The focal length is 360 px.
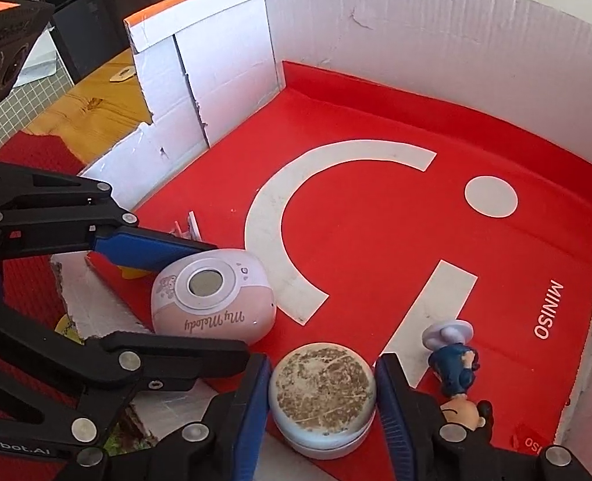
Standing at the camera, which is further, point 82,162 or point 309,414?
point 82,162

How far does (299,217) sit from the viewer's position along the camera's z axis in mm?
195

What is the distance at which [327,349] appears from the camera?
113 mm

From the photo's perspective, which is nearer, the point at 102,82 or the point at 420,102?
the point at 420,102

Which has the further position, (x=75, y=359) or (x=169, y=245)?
(x=169, y=245)

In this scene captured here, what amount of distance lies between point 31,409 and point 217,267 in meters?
0.092

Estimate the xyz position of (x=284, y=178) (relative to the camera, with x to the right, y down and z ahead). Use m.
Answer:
(-0.007, -0.037, 0.216)

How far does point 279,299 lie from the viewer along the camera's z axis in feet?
0.539

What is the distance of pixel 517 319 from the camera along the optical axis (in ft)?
0.454

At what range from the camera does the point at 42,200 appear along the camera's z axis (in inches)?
5.18

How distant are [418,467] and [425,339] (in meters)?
0.070

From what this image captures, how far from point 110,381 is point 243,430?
4.2 cm

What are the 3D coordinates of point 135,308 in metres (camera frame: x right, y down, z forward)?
(-0.083, 0.033, 0.168)

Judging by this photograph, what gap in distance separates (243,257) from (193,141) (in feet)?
0.425

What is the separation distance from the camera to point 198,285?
0.139m

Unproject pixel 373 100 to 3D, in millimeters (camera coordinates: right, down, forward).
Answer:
(52, -98, 233)

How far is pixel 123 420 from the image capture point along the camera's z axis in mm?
117

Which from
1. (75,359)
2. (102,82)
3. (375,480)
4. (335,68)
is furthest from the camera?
(102,82)

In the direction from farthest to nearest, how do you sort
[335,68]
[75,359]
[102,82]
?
[102,82]
[335,68]
[75,359]

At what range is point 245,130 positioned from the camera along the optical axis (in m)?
0.255

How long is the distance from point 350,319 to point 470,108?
14.7 cm

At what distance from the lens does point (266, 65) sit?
25.8cm

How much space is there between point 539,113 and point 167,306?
213mm
